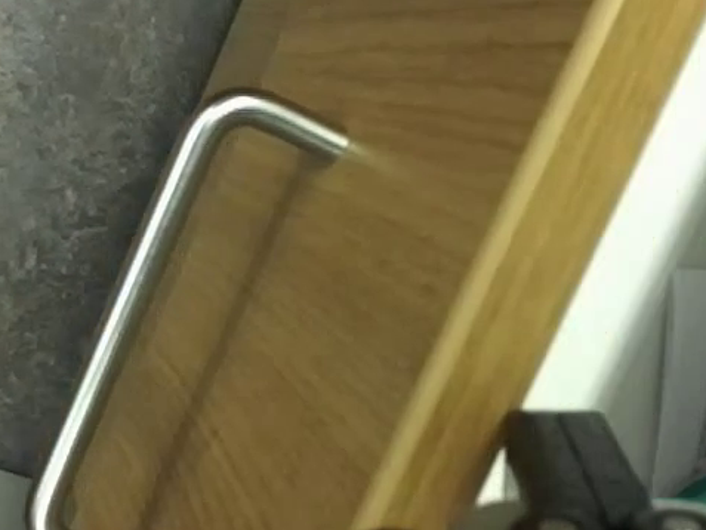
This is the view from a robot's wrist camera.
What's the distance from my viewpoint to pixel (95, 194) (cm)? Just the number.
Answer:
95.4
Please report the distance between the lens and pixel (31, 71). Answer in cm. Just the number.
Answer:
92.2
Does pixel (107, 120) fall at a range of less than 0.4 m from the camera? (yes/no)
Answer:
No
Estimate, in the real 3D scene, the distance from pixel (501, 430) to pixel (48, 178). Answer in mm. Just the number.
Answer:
827
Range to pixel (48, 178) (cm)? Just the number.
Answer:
94.1
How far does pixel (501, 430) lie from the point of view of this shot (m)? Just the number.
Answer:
0.171
